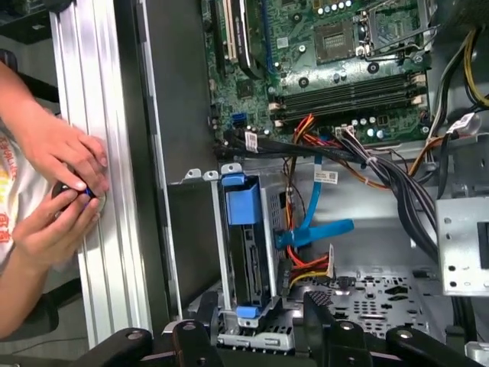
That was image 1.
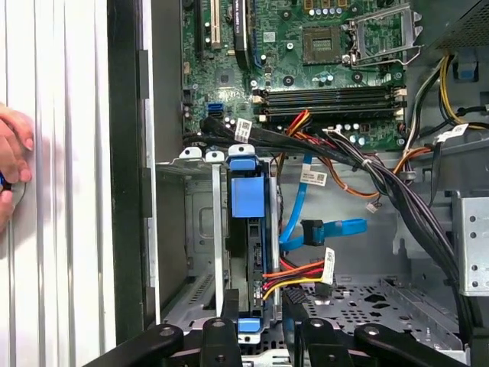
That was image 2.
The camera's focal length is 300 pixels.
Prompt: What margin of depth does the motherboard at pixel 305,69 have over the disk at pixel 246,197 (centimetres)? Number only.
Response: 13.6

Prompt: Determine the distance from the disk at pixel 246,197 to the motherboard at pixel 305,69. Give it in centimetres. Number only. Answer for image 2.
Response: 20.5

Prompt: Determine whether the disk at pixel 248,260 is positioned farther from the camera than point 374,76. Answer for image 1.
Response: no

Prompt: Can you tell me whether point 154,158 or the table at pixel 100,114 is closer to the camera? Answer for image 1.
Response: point 154,158

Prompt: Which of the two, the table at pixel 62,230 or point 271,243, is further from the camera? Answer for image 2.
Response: table at pixel 62,230

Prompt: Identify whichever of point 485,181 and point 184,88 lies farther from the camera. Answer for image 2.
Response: point 184,88

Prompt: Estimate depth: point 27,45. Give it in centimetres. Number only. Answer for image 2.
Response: 38.4

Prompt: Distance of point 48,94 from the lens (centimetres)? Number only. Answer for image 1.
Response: 81.3

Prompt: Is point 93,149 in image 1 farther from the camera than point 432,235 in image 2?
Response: yes

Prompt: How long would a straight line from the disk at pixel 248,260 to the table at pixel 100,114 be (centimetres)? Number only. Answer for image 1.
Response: 37.7

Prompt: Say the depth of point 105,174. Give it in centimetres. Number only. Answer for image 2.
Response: 37.4

